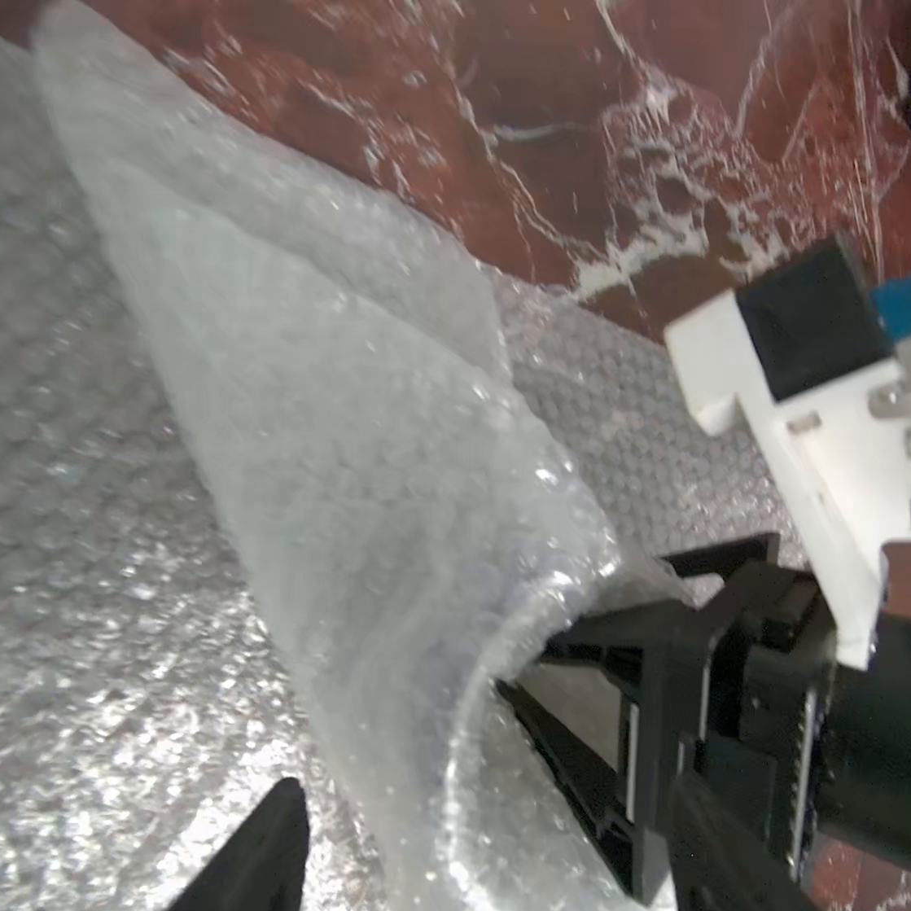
Prompt: Camera view: the bubble wrap at x=8, y=720 left or right of the gripper?
Response: left

Prompt: how far is the bubble wrap at x=8, y=720 in front of gripper along the direction its pointing
Use centimeters.
Response: around 4.8 centimetres

